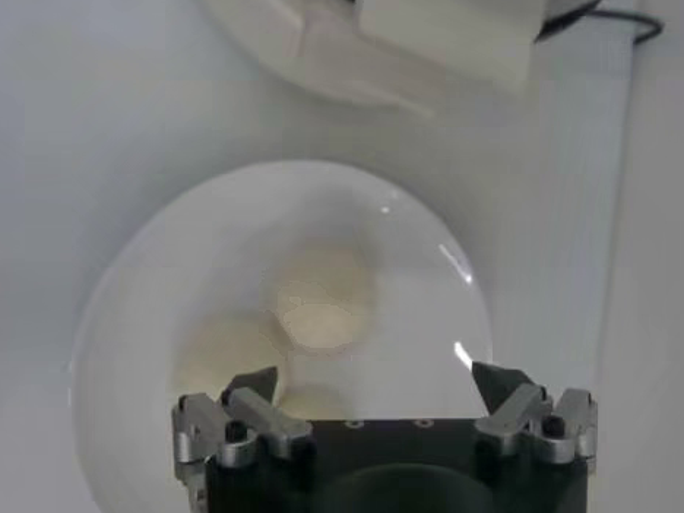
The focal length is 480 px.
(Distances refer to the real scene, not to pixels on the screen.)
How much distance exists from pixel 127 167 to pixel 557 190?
0.372 metres

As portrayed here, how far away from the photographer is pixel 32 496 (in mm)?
311

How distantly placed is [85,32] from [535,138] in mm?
373

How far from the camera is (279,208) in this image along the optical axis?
0.348 m

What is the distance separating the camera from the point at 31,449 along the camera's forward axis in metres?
0.311

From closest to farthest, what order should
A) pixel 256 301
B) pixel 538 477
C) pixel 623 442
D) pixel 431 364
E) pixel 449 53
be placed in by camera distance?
1. pixel 538 477
2. pixel 449 53
3. pixel 256 301
4. pixel 431 364
5. pixel 623 442

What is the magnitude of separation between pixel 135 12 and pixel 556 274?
0.410m

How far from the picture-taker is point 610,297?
478 millimetres

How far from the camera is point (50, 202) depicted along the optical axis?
1.034 feet

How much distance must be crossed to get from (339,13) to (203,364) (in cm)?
23.8

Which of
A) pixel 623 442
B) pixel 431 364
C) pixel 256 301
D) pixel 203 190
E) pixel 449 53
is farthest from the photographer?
pixel 623 442

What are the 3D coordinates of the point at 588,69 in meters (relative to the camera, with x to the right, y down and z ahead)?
(0.242, -0.183, 0.465)

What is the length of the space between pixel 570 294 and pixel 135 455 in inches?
15.68

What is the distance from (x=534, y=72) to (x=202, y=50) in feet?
0.969

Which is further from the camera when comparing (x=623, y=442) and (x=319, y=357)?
(x=623, y=442)

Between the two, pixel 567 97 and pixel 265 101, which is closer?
pixel 265 101

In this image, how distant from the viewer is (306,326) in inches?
14.32

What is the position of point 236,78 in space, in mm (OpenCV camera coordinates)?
(-77, -130, 354)

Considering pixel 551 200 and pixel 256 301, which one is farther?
pixel 551 200

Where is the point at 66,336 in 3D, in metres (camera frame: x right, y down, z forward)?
(-0.181, 0.053, 0.318)

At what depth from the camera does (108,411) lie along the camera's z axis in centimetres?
31.0

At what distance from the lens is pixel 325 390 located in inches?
14.62

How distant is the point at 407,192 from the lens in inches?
15.74
